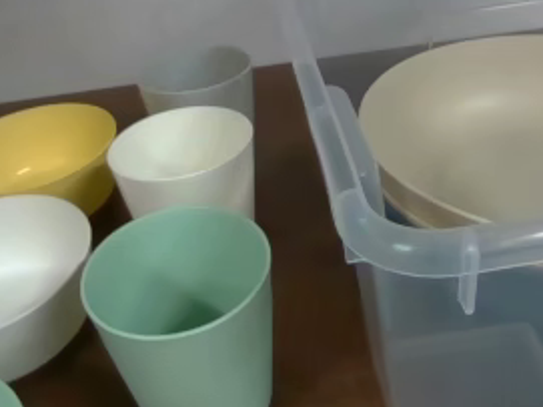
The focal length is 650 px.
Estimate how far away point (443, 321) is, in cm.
19.0
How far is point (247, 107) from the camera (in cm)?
41.1
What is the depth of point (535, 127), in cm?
40.2
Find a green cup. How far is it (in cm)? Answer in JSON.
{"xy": [177, 285], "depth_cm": 29.6}
